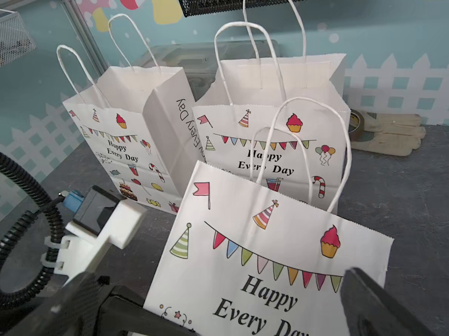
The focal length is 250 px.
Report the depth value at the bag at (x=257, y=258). Around 8.6 inches
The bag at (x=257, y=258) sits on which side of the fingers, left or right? Right
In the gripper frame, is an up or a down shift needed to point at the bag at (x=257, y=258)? Down
